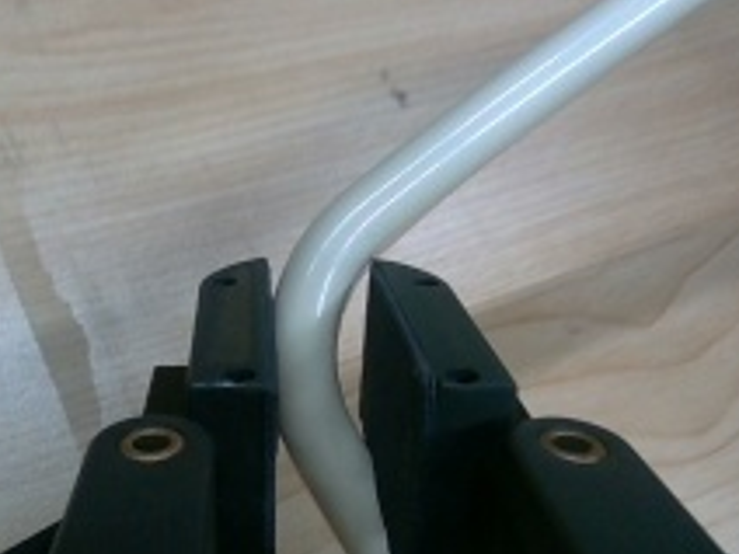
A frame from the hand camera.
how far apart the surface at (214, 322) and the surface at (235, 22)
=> around 5 in
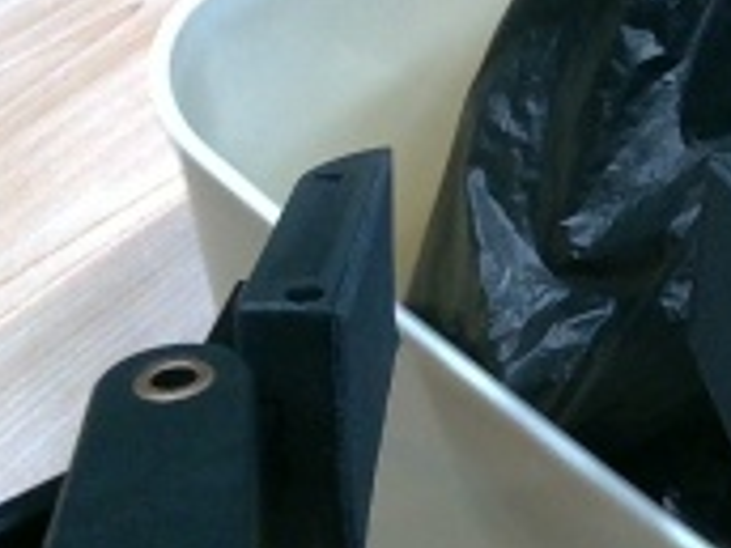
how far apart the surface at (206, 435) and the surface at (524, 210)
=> around 4 in
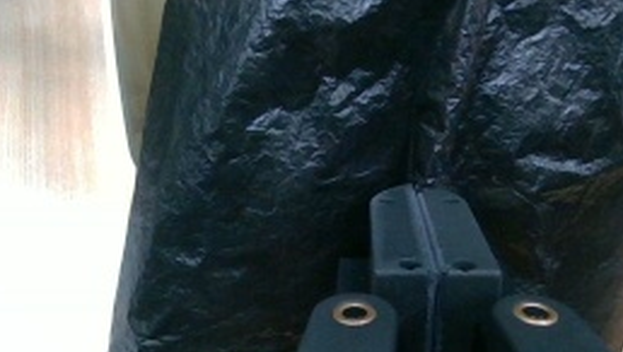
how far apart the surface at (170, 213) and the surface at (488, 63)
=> around 3 in
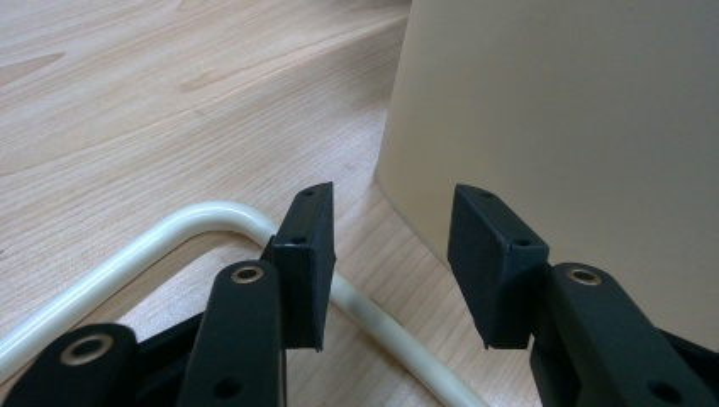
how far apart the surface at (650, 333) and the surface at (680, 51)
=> around 2 in
